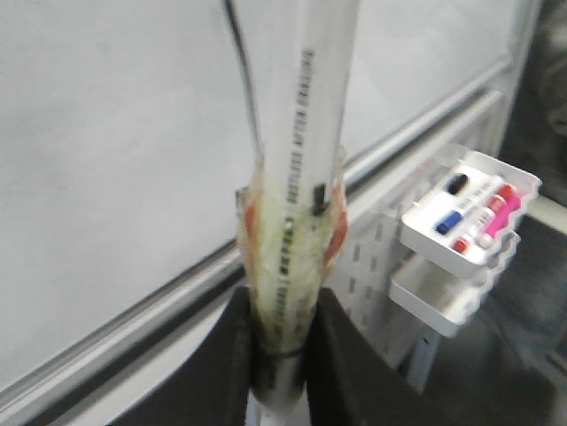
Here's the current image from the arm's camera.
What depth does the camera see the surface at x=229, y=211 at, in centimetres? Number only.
23
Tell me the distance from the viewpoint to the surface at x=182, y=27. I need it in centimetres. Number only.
16
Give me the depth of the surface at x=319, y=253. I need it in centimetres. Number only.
10
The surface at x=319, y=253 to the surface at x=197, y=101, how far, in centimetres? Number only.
11
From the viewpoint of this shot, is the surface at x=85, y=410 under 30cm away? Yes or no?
Yes.
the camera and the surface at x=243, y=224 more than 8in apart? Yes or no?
No.
